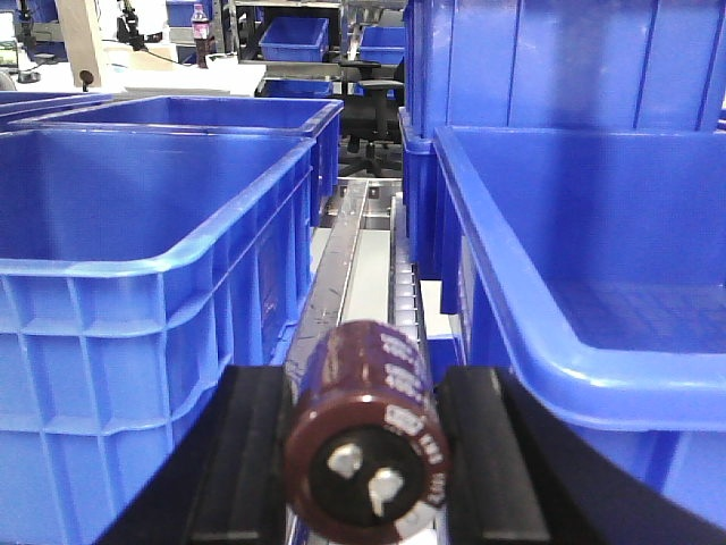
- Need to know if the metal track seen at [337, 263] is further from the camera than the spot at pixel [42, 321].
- yes
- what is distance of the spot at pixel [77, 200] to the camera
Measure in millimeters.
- Looks like 640 mm.
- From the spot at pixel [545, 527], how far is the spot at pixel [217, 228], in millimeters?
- Approximately 231 mm.
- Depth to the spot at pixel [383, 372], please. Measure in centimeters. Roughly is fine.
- Looks like 10 cm.
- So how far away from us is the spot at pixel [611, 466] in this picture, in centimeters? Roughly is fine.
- 8 cm, roughly.
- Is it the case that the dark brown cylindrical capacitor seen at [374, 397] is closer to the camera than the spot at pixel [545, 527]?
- no
